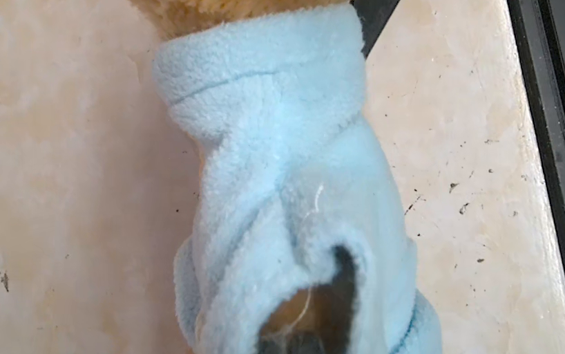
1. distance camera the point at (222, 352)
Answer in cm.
9.2 cm
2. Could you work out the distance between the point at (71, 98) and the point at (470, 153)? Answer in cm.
31.6 cm
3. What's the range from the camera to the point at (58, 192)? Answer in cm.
38.5 cm
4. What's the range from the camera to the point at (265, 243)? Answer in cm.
9.6 cm
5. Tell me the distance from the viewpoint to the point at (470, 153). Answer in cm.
30.9 cm
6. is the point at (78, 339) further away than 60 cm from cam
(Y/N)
N
